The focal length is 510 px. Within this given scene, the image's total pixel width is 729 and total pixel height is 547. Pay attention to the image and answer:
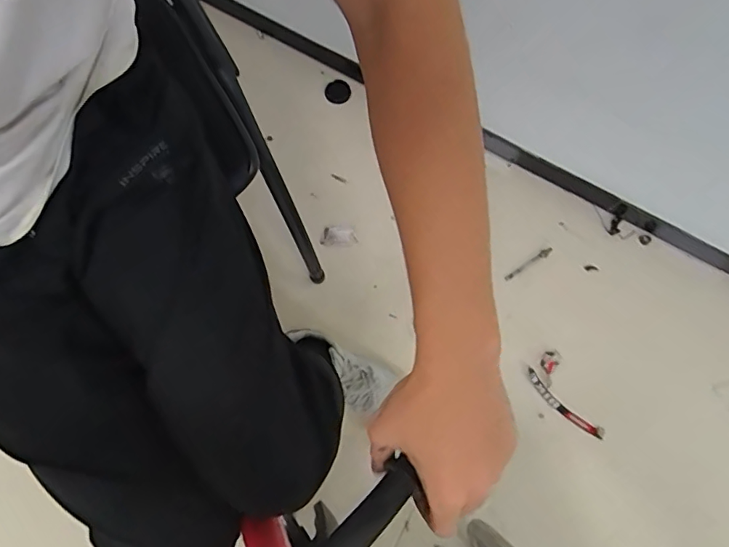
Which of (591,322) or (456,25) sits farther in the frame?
(591,322)

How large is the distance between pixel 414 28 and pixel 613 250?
2.979ft

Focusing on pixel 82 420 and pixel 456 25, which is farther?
pixel 82 420

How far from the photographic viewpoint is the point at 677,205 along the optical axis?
976 mm

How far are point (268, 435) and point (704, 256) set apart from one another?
3.327ft

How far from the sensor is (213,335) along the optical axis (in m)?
0.406

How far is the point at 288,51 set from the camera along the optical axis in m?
1.099

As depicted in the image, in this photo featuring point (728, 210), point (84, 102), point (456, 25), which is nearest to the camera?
point (456, 25)

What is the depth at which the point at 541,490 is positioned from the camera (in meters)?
0.907

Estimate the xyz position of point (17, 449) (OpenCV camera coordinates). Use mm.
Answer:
(-285, 144, 396)

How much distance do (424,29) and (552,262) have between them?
81.1 centimetres

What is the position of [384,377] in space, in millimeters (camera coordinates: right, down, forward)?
(33, 179, 877)

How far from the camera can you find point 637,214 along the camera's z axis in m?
1.047

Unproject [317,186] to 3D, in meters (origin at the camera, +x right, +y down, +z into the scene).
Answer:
(-0.096, -0.177, 1.028)

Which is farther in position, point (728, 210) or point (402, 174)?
point (728, 210)

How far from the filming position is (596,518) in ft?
2.952

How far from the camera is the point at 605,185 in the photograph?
1018 mm

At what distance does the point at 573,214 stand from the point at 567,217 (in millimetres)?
16

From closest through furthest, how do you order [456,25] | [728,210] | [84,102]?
[456,25], [84,102], [728,210]

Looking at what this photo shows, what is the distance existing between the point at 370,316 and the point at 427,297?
2.122 feet

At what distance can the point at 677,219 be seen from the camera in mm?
1015

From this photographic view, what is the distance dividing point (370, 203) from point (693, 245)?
2.111ft

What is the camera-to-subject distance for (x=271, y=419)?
409 mm
